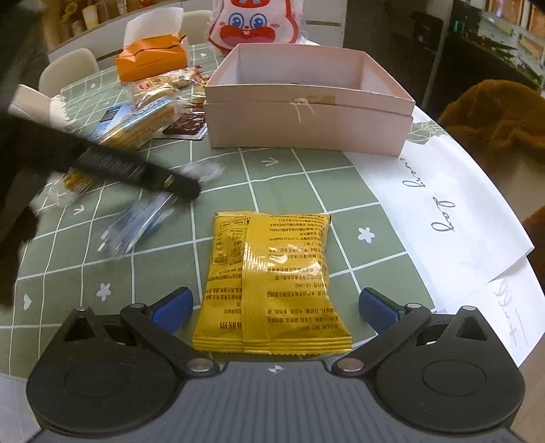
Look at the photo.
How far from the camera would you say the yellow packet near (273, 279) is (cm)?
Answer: 13.8 centimeters, roughly.
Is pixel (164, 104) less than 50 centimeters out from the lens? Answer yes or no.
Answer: Yes.
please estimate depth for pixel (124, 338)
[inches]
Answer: The depth is 2.9 inches.
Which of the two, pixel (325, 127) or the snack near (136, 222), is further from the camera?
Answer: Farther: pixel (325, 127)
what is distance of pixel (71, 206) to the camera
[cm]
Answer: Estimated at 20.6 centimeters.
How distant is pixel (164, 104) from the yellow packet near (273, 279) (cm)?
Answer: Somewhere around 23.5 centimeters.
